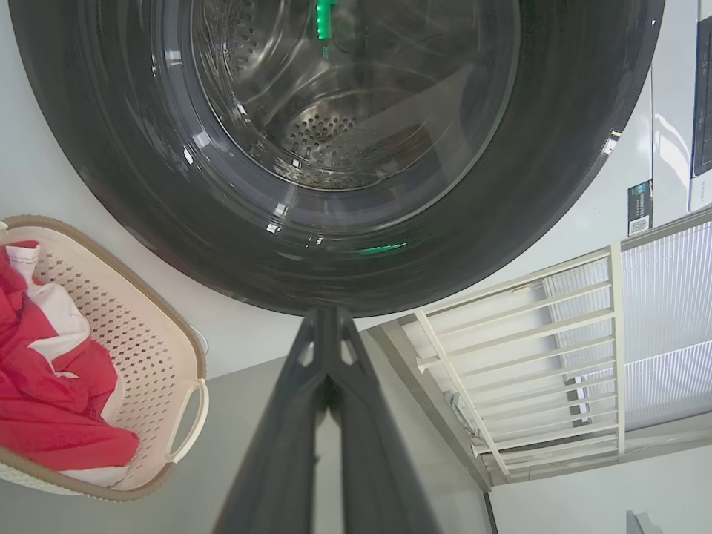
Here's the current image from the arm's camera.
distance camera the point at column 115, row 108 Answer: It's 31.3 centimeters away.
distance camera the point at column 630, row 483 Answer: It's 247.5 centimeters away.
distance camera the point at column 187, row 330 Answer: It's 50.1 centimeters away.
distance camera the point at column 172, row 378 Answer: It's 49.5 centimeters away.
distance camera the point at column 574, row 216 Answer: It's 43.3 centimeters away.
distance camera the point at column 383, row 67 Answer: It's 35.2 centimeters away.
